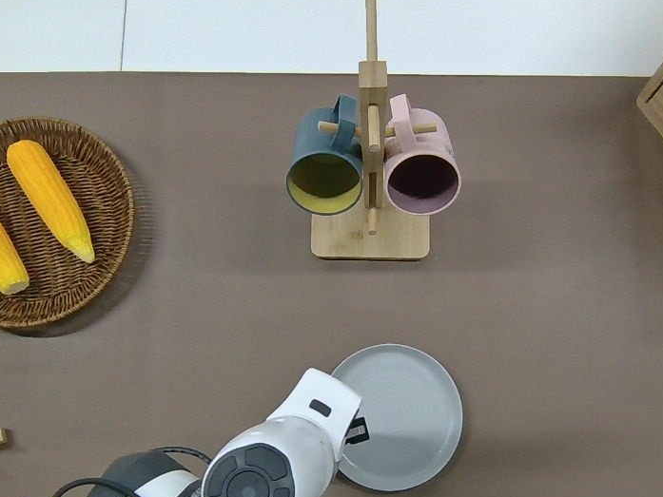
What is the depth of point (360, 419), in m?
0.759
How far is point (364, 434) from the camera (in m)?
0.759
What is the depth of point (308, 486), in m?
0.525
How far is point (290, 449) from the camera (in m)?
0.519
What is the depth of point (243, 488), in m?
0.494
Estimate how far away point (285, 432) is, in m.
0.543
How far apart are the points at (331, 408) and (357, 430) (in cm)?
12.3
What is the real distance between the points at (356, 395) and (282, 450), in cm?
14.9
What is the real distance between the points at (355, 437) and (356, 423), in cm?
1.9
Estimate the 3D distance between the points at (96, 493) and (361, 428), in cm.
30.3
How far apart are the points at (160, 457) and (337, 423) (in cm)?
16.3
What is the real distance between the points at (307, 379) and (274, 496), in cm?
17.2
